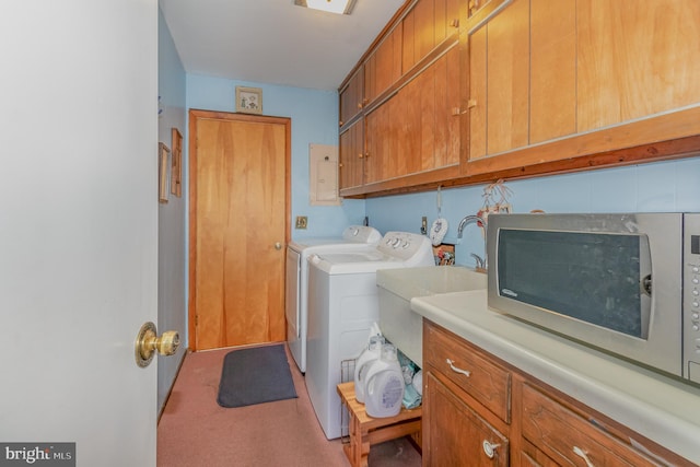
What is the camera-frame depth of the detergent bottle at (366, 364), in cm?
151.4
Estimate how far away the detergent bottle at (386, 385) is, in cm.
144.9
